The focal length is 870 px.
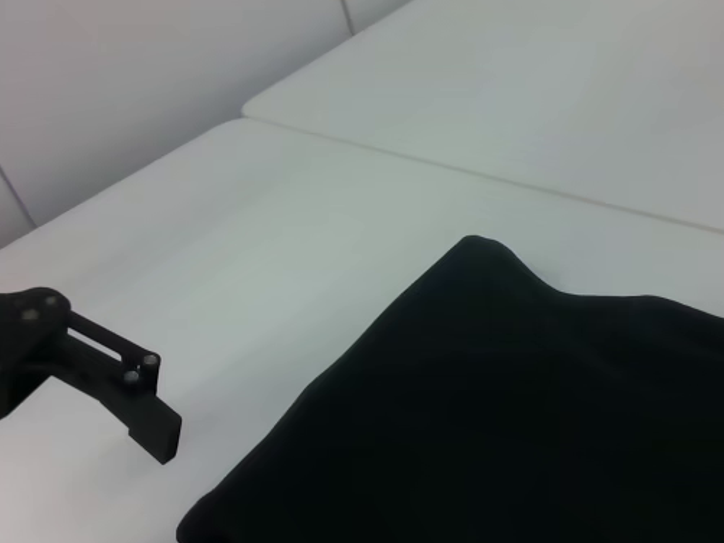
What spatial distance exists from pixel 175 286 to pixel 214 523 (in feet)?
0.814

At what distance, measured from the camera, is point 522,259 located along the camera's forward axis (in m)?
0.528

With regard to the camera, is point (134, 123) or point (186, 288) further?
point (134, 123)

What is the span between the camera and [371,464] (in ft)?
1.392

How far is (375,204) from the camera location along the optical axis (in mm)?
643

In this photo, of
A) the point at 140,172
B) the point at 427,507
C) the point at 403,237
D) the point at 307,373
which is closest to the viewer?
the point at 427,507

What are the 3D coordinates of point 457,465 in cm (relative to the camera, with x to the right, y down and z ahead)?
(4.5, 9.1, 40.7)

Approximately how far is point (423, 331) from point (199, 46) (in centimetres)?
54.6

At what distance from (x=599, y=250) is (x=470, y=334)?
0.095m

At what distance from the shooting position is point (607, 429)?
397 millimetres

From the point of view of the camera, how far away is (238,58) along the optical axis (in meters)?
0.955

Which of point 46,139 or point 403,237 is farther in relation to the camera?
point 46,139

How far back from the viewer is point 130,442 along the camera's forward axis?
0.501m

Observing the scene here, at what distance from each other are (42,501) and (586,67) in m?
0.525

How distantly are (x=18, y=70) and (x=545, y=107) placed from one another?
49.5 cm

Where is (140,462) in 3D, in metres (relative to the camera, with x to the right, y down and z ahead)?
(-0.122, 0.106, 0.484)

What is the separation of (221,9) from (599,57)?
404mm

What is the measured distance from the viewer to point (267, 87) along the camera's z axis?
3.225 ft

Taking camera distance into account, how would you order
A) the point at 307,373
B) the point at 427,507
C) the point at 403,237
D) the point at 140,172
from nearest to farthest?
1. the point at 427,507
2. the point at 307,373
3. the point at 403,237
4. the point at 140,172

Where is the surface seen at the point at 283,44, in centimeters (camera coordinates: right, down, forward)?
(-8.6, -25.0, 97.6)

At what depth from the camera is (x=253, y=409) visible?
491 mm

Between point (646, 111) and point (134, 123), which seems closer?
point (646, 111)

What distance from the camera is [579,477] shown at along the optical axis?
37.9 centimetres
